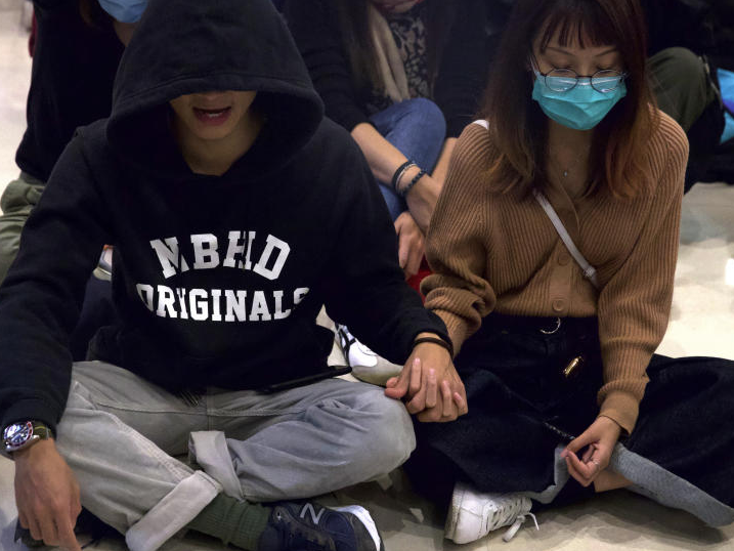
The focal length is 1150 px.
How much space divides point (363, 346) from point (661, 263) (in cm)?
70

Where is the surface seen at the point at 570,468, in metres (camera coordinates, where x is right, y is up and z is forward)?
(0.34, -0.32, 1.92)

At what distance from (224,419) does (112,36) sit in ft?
2.75

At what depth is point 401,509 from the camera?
6.68 ft

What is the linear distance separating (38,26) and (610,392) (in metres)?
1.33

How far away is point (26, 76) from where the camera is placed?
3952 millimetres

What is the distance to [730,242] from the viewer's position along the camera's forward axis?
3063 millimetres

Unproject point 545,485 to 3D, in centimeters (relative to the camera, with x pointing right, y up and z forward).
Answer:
(31, -37, 199)

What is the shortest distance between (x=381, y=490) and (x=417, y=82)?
1103 mm

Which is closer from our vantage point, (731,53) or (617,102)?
(617,102)

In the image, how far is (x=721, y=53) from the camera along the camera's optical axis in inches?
144

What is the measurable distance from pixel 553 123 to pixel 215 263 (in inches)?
25.7

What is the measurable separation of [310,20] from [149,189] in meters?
0.94

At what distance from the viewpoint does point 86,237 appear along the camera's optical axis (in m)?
1.83

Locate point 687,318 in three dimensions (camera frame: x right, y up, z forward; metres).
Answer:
(0.76, -0.10, 2.70)

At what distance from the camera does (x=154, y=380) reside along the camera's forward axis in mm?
1947

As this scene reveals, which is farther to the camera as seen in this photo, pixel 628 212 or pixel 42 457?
pixel 628 212

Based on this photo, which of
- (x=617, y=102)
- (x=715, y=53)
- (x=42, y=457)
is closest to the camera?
(x=42, y=457)

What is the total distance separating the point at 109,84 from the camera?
2.31 metres

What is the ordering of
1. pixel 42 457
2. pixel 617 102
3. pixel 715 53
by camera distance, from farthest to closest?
1. pixel 715 53
2. pixel 617 102
3. pixel 42 457

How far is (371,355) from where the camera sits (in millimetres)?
2398

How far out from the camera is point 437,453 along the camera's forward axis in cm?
196

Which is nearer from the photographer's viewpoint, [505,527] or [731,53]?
[505,527]
